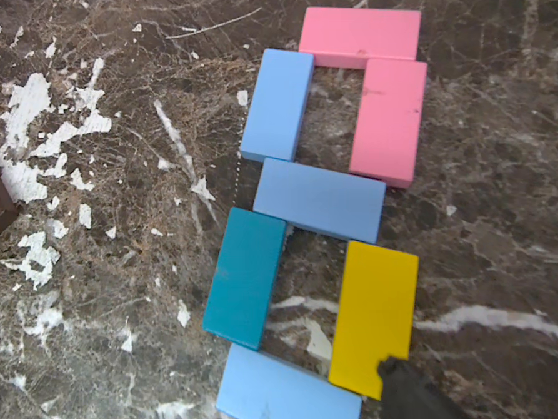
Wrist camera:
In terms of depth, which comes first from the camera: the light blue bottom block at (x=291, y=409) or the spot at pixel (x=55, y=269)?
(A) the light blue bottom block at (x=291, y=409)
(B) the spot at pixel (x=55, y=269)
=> (A)
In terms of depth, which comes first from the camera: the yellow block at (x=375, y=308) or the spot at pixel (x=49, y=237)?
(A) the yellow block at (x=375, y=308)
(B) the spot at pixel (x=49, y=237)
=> (A)
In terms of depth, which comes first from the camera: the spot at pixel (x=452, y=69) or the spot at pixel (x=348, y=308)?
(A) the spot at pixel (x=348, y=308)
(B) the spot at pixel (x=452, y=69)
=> (A)
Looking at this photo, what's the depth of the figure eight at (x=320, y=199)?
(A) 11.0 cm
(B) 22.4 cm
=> (B)
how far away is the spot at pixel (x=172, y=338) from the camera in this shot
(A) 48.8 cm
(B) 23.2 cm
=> (B)
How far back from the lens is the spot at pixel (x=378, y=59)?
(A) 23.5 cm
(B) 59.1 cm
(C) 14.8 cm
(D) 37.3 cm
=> (A)
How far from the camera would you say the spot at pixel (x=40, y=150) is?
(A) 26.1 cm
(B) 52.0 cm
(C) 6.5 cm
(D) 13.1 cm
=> (A)
